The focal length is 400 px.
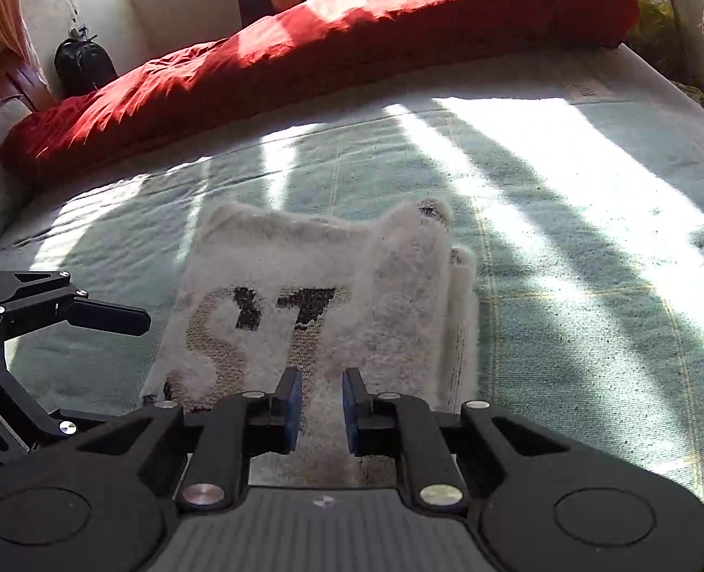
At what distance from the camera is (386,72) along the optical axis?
0.703 meters

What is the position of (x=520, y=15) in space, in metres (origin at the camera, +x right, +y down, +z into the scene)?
(0.336, -0.517, 0.600)

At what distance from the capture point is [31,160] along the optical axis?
944 millimetres

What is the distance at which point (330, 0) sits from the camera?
83.5cm

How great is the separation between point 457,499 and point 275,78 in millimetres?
830

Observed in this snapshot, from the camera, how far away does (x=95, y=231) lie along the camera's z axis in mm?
642

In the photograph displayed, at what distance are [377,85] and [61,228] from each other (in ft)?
2.421

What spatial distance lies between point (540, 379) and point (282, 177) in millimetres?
432

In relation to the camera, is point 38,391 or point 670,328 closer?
point 670,328

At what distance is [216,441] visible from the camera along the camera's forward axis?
7.3 centimetres

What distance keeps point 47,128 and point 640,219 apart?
1573 millimetres

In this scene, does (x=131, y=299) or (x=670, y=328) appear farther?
(x=131, y=299)

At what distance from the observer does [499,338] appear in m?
0.293

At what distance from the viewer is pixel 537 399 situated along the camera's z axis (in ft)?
0.830

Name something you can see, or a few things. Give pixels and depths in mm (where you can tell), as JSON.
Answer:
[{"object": "pale green blanket-covered bed", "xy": [580, 259], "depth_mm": 319}, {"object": "fuzzy white knitted sweater", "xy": [332, 302]}]

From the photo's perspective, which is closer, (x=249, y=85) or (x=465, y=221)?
(x=465, y=221)

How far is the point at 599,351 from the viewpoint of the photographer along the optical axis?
26.1 centimetres

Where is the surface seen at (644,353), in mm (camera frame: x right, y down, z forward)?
(226, 51, 246)
